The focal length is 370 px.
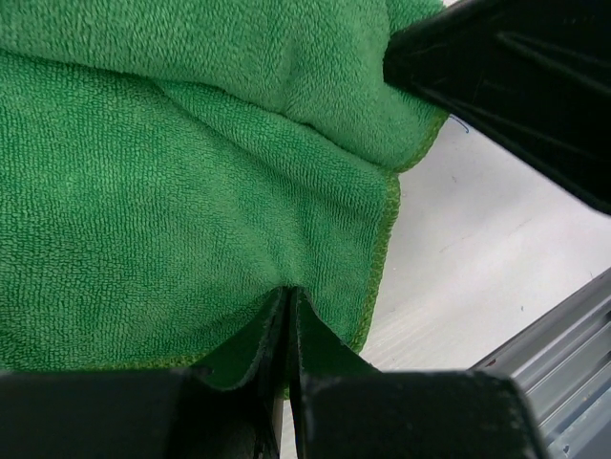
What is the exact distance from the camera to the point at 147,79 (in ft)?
0.369

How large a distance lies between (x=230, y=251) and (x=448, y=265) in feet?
0.397

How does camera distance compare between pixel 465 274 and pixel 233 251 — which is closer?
pixel 233 251

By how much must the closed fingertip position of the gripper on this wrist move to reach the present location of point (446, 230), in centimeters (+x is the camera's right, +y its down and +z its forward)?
(7.8, -2.5, 4.4)

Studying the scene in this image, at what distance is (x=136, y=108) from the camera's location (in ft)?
0.370

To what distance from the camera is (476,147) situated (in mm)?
196

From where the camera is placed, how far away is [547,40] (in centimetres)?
8.8

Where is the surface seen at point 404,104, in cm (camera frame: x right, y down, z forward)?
(3.0, -4.1, 12.0)

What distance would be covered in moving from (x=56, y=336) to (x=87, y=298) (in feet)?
0.044

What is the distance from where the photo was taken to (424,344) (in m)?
0.193

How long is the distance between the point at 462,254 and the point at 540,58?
125 mm

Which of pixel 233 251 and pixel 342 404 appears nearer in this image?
pixel 342 404

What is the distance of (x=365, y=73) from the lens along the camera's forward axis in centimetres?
10.9

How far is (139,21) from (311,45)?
0.044 m

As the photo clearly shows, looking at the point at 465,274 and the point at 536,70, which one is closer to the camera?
the point at 536,70

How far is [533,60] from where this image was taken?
0.300 feet

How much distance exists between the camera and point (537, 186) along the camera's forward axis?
0.220 meters

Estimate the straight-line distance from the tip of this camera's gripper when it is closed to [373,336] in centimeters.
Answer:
5.5

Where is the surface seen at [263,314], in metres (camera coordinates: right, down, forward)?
(-0.014, 0.025, 0.113)

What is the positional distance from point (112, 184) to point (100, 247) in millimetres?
19

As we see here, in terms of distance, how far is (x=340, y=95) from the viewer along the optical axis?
110 millimetres

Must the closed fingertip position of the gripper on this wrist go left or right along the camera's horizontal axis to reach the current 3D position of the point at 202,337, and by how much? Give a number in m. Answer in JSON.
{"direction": "left", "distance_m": 0.030}

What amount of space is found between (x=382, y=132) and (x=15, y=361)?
0.424 feet

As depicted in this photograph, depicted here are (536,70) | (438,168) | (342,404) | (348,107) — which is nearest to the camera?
(342,404)

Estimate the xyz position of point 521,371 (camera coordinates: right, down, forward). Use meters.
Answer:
(0.129, 0.085, 0.225)

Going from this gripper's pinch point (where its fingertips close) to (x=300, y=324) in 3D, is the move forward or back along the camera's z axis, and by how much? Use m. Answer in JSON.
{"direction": "back", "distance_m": 0.045}

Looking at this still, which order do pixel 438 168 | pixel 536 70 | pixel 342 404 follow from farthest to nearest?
pixel 438 168 > pixel 536 70 > pixel 342 404
